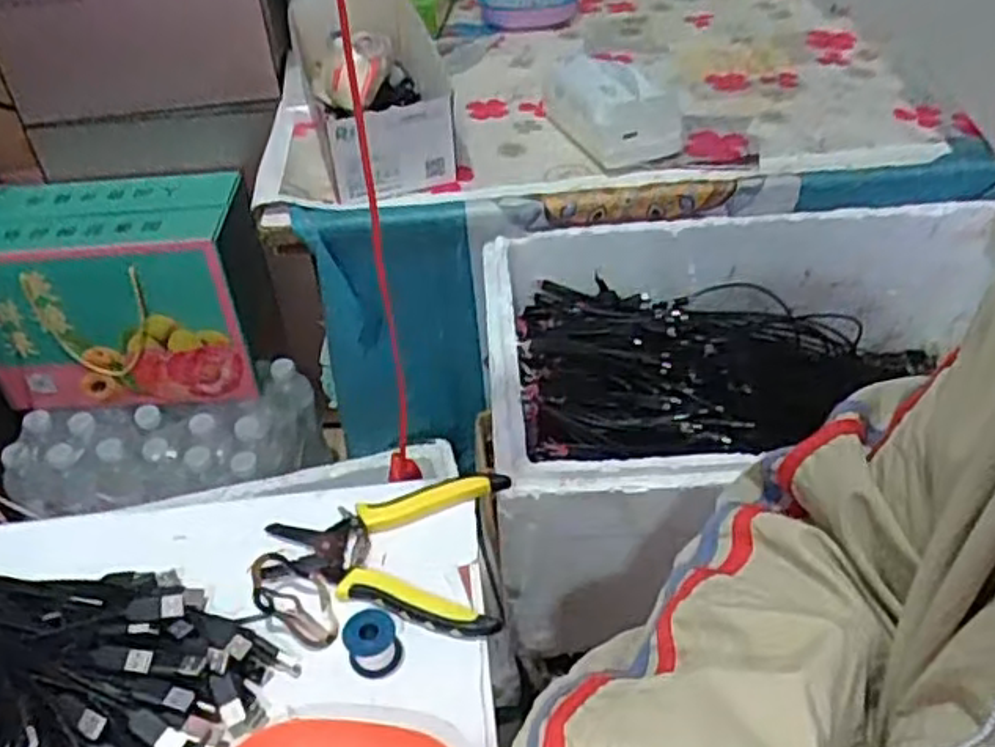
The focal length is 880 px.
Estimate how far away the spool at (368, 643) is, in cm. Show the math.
Edge pixels: (371, 607), (371, 678)
Actual size ≈ 4.1 cm
Size in the image = 678 − 607 = 71 px
Distance = focal length × actual size ÷ size in the image = 880 × 4.1 ÷ 71 = 50.8 cm
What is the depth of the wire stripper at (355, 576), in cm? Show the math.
Edge pixels: (250, 573), (492, 560)
Actual size ≈ 15.4 cm
Size in the image = √((492 − 250)² + (573 − 560)²) = 242 px
Distance = focal length × actual size ÷ size in the image = 880 × 15.4 ÷ 242 = 56.0 cm
